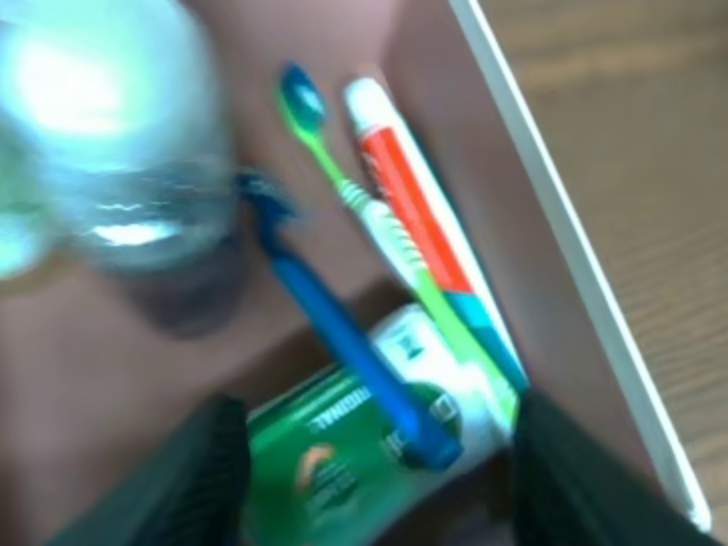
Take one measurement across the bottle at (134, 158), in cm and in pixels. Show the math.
Actual size ~ 4.6 cm
Edge pixels: (53, 206), (224, 107)
Size in the image = sqrt((224 - 53)**2 + (206 - 107)**2) = 198 px
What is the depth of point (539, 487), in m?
0.08
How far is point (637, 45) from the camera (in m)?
0.32
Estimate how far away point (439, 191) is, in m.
0.25
